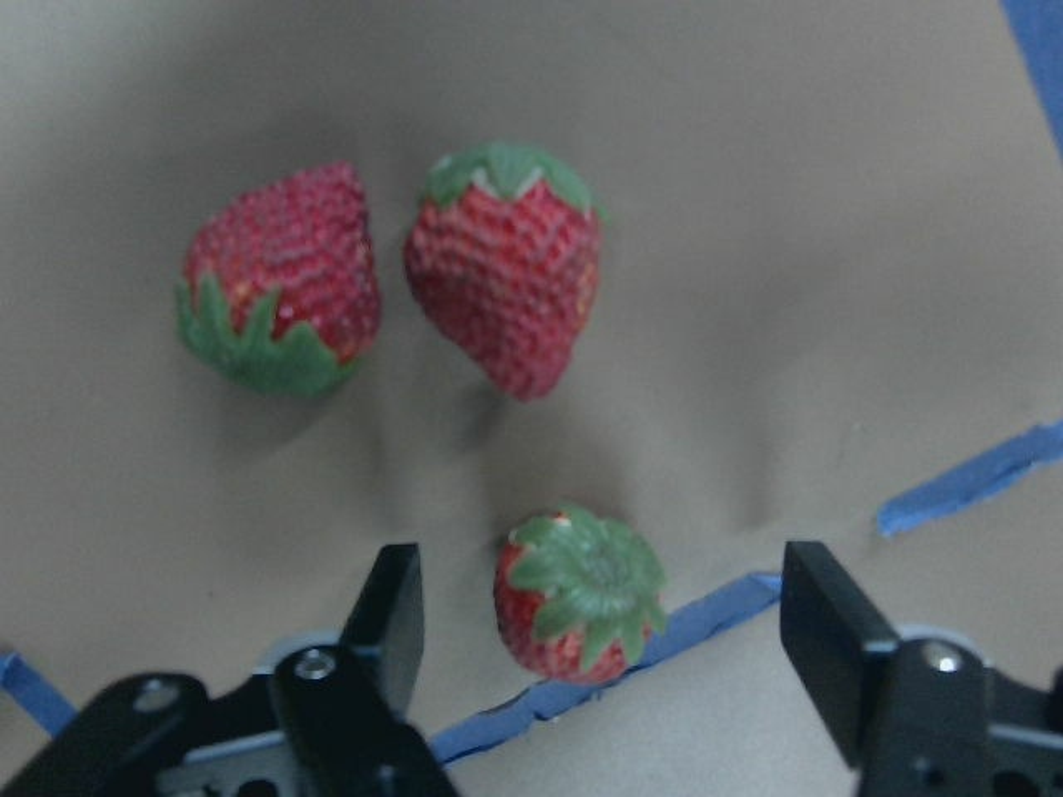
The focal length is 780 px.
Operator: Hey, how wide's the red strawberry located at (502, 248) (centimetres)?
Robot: around 3.0cm
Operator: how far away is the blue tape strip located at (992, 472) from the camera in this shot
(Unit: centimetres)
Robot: around 15.5cm
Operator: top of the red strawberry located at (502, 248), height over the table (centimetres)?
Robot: around 2.9cm
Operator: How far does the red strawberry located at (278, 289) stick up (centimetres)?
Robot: around 2.8cm
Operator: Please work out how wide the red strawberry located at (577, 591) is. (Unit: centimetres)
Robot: around 2.9cm
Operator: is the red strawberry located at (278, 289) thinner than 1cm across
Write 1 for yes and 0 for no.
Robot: 0
